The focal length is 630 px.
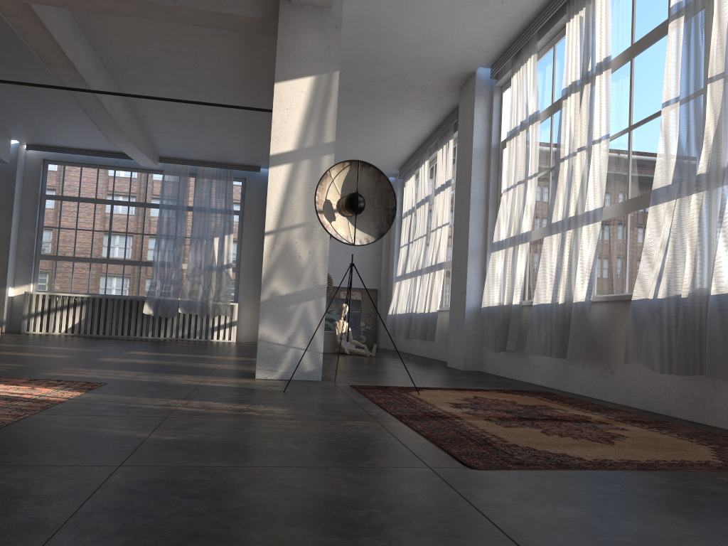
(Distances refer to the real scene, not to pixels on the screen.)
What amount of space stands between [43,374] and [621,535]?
4.78 meters

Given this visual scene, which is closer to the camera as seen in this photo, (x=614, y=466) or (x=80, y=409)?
(x=614, y=466)

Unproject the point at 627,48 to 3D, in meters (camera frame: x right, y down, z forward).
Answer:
(2.03, -2.05, 5.41)

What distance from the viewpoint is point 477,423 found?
3.54 m

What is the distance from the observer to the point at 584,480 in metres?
2.30

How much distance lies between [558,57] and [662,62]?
78.5 inches

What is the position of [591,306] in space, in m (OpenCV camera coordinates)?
(1.76, 0.18, 5.53)

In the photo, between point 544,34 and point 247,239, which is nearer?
point 544,34

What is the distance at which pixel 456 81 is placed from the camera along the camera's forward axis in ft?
28.7

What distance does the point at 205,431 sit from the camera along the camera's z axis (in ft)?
9.45

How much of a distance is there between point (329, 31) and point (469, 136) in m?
3.10

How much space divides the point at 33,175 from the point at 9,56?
18.0 feet

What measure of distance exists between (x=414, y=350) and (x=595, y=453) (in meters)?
9.44

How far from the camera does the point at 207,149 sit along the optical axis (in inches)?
512

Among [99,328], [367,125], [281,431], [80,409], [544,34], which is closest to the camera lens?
[281,431]

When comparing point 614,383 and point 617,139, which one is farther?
point 617,139

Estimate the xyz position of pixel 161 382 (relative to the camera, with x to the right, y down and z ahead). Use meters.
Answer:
(-1.78, 0.74, 4.91)

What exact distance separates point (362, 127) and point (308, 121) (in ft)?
17.6

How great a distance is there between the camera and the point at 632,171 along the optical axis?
5235 mm

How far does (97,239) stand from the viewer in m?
13.7

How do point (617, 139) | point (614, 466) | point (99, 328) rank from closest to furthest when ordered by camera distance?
point (614, 466) < point (617, 139) < point (99, 328)

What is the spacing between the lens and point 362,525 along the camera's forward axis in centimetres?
165

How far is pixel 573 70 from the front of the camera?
6.06 metres
